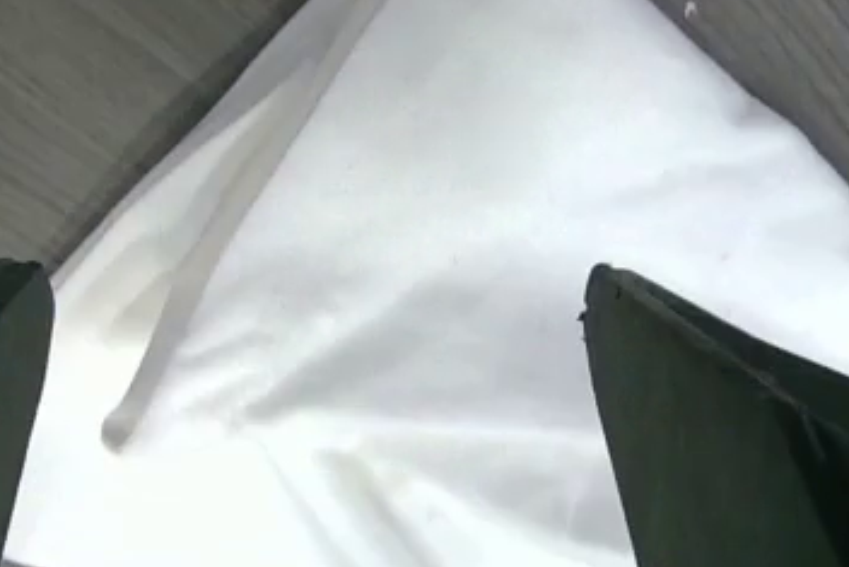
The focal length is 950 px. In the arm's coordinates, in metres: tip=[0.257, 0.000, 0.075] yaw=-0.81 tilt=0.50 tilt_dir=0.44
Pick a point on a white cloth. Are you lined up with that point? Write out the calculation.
White cloth: pixel (348, 478)
Where the gripper would land: (277, 165)
Error right in the picture ~ 0.016 m
Error up in the picture ~ -0.090 m
Picture right, in the arm's axes = (cos(yaw), sin(yaw)) = (cos(-0.81), sin(-0.81)) = (0.689, -0.724)
Picture up, in the arm's axes = (-sin(yaw), cos(yaw)) = (0.724, 0.689)
Move = error right * picture right + error up * picture up = 0.016 * (0.689, -0.724) + (-0.090) * (0.724, 0.689) = (-0.054, -0.074) m
Target = tip + move = (0.257, 0.000) + (-0.054, -0.074) = (0.203, -0.074) m
Length of the move = sqrt((-0.054)**2 + (-0.074)**2) = 0.092 m
Lined up (within 0.02 m)? 0.092 >= 0.02, so no
